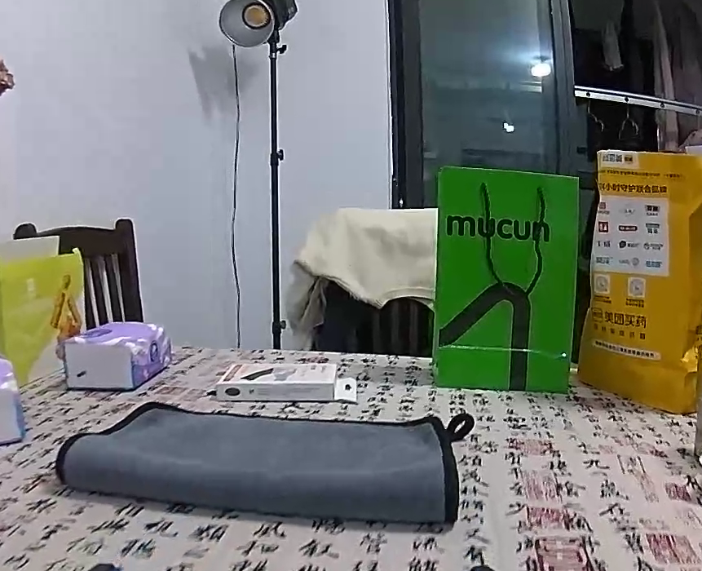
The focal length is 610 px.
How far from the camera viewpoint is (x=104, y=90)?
140.8 cm

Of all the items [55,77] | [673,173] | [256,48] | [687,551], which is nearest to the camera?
[687,551]

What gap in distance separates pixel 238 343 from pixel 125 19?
43.54 inches

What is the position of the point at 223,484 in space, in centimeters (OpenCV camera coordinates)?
(-8.6, 13.3, 38.7)

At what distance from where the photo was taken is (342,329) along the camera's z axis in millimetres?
1616

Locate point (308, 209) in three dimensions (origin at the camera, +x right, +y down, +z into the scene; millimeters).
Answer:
(-144, -269, 2114)

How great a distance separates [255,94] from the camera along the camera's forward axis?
1994 millimetres

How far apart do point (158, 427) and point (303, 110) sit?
70.23 inches

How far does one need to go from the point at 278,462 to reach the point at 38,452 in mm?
244

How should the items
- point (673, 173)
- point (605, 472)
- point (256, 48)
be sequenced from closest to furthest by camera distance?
point (605, 472) < point (673, 173) < point (256, 48)

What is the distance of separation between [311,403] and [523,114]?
1.881 meters

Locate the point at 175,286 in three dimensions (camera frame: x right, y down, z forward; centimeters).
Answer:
(-51.2, -0.7, 174.2)

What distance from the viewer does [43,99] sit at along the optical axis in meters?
1.173

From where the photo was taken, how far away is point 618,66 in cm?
306.3

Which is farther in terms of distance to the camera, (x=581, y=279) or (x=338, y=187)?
(x=338, y=187)

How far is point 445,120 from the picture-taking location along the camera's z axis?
2.260 meters

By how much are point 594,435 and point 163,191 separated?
4.750 ft

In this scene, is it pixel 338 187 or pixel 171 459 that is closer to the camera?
pixel 171 459

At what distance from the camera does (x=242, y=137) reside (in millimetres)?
1994

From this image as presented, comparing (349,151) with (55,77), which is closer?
(55,77)

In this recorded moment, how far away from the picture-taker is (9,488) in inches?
15.91

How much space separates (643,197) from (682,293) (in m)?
0.119

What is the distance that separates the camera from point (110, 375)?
0.688m
